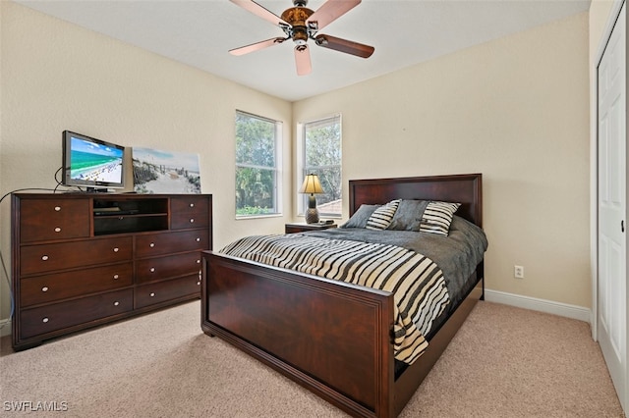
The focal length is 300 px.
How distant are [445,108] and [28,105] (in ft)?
12.8

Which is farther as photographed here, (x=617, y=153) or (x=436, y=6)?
(x=436, y=6)

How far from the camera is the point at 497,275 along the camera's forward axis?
9.93 feet

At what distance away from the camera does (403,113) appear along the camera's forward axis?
3652 mm

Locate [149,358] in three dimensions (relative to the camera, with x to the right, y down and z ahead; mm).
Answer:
(-1099, 1001, 2002)

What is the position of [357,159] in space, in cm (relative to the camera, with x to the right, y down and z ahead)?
(58, -68, 410)

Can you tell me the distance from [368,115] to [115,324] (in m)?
3.57

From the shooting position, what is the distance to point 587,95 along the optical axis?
2.55 metres

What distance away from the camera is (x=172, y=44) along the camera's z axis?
3051mm

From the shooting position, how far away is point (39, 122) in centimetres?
252

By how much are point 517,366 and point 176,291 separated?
9.44 feet

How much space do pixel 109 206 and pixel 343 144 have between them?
9.45 ft

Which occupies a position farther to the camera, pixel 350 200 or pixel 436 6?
pixel 350 200

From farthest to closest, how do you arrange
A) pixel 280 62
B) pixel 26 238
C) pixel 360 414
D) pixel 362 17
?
pixel 280 62 > pixel 362 17 > pixel 26 238 > pixel 360 414

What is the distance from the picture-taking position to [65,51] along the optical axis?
265 cm

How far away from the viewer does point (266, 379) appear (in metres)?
1.75

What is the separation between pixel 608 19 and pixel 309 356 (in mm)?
2562

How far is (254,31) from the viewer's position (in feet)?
9.24

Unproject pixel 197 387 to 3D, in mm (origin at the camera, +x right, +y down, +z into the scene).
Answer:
(-664, 1009, 1695)

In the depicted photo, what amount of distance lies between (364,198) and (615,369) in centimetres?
270

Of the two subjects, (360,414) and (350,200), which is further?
(350,200)

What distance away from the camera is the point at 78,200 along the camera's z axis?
7.74 ft

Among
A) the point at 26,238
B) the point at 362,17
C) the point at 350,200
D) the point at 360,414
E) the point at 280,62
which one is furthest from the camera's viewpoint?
the point at 350,200
